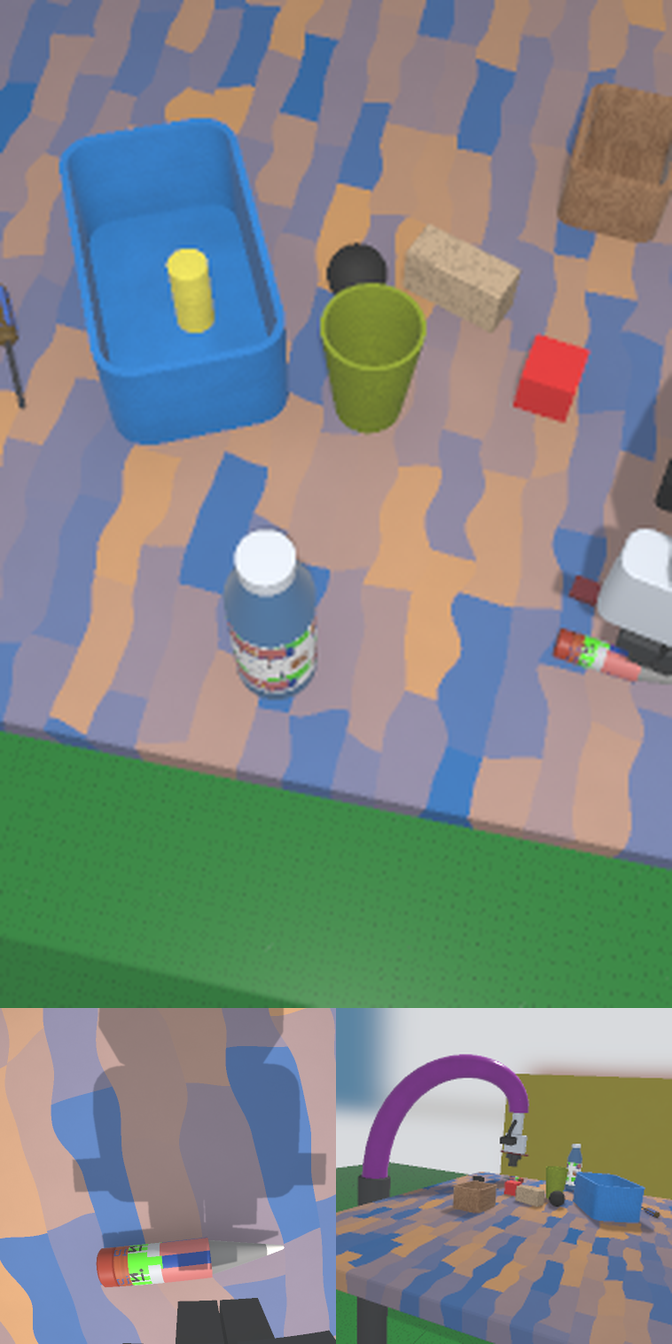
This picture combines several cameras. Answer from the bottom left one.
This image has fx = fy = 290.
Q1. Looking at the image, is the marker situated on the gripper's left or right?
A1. left

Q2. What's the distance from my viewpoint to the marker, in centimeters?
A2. 12

